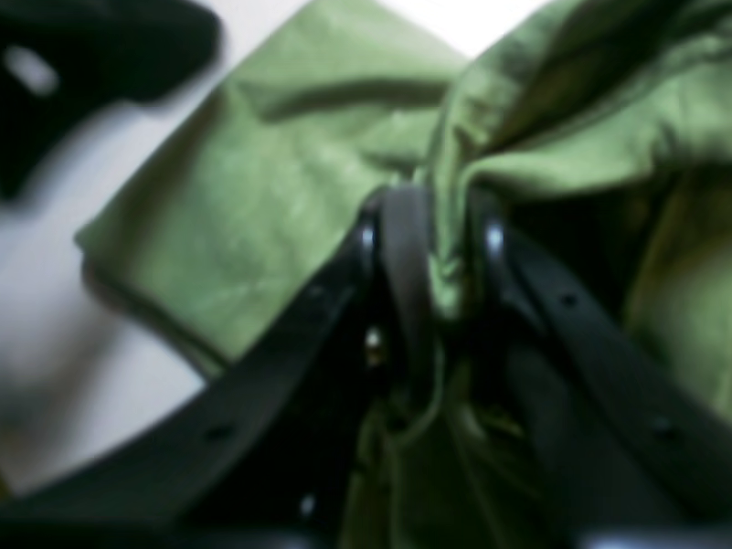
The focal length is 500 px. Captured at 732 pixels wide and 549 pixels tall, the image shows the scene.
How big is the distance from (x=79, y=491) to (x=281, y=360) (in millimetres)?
27

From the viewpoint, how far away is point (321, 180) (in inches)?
7.77

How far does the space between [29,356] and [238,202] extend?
9.9 centimetres

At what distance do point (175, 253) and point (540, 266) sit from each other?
0.153 m

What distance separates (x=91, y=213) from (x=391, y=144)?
0.385ft

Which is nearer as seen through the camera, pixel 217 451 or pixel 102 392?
pixel 217 451

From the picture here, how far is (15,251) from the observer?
22.0 centimetres

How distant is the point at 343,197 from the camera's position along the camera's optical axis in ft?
0.637

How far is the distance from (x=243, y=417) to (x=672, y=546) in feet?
0.154

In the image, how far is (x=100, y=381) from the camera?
20.8 centimetres

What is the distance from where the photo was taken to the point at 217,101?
0.685 feet

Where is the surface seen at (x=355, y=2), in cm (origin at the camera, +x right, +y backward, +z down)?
(-0.4, -22.1, -12.0)

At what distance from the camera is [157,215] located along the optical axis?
204mm

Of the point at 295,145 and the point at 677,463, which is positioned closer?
the point at 677,463

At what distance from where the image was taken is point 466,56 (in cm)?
20.6

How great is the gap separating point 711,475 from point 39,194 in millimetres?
238

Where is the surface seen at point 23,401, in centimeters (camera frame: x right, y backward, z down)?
(-12.6, -21.0, 4.7)

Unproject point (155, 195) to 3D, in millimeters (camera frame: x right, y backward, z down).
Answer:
(-78, -206, -30)

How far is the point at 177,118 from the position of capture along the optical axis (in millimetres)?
210

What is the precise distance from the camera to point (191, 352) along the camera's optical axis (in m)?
0.196

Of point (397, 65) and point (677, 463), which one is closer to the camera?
point (677, 463)
